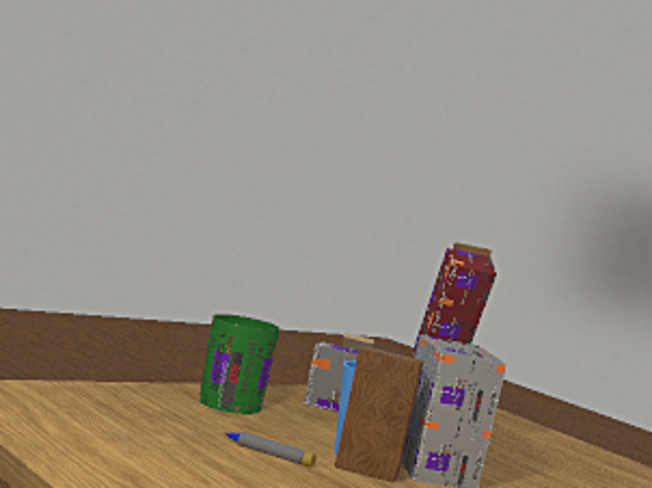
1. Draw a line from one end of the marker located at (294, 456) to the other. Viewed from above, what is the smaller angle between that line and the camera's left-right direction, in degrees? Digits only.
23
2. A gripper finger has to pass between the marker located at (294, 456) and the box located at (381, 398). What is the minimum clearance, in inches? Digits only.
0.9
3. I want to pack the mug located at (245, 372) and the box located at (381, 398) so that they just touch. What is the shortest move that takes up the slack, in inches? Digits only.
6.6
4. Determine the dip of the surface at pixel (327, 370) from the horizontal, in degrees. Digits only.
90
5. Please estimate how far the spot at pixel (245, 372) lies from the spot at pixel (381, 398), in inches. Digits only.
8.3
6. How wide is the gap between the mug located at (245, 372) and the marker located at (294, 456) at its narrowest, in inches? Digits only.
4.6
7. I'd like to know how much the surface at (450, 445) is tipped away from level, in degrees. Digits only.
90
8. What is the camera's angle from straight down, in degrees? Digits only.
87
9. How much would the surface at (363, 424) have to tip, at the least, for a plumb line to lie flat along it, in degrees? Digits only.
0
